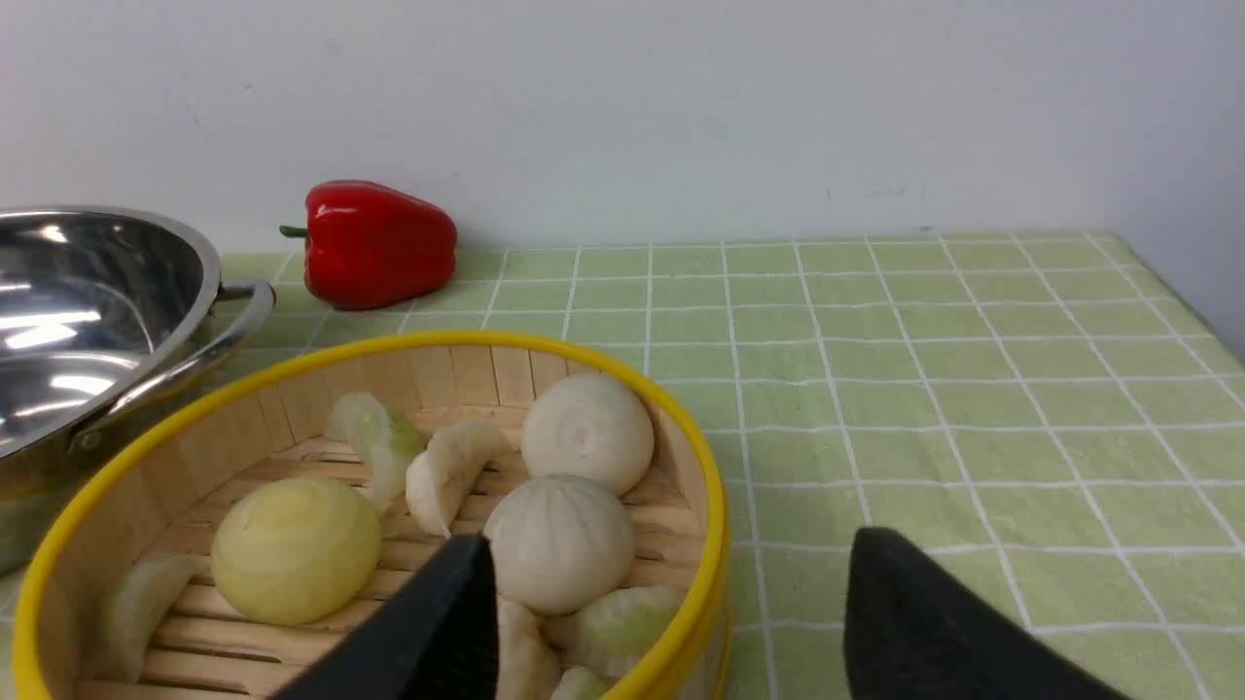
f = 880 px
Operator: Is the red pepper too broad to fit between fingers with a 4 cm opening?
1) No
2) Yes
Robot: 2
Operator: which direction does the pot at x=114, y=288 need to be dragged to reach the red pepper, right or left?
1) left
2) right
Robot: 2
